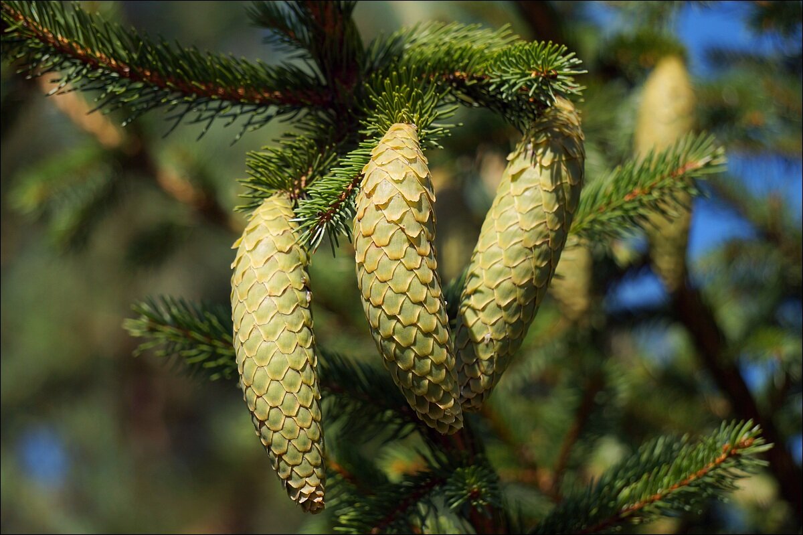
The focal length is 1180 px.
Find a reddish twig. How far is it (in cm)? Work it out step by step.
Pixel: (669, 490)
Edge pixels: (579, 531), (752, 440)
Span in pixels = √((752 − 579)² + (531 − 440)²) = 195 px
Actual span ≈ 7.9 cm
Depth = focal length × actual span ÷ span in pixels = 1180 × 7.9 ÷ 195 = 47.8 cm
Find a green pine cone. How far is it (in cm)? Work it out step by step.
Pixel: (280, 349)
Edge pixels: (265, 199), (306, 510)
Span in pixels = √((306 − 265)² + (510 − 199)²) = 314 px
Actual span ≈ 10.9 cm
Depth = focal length × actual span ÷ span in pixels = 1180 × 10.9 ÷ 314 = 41.0 cm
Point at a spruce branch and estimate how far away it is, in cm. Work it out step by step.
Pixel: (217, 359)
Edge pixels: (132, 309), (421, 424)
Span in pixels = √((421 − 132)² + (424 − 309)²) = 311 px
Actual span ≈ 13.3 cm
Depth = focal length × actual span ÷ span in pixels = 1180 × 13.3 ÷ 311 = 50.5 cm
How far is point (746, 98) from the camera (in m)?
0.771
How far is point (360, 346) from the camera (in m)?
0.768
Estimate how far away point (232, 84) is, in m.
0.481
